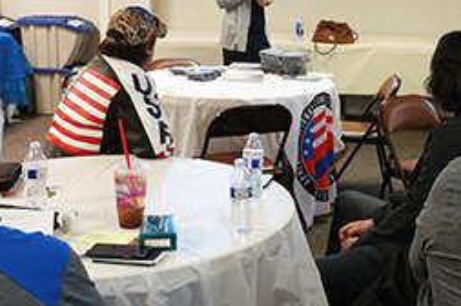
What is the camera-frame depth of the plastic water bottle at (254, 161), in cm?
229.4
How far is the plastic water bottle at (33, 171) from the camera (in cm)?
213.5
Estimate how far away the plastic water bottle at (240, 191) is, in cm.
204.9
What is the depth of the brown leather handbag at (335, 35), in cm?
615.6
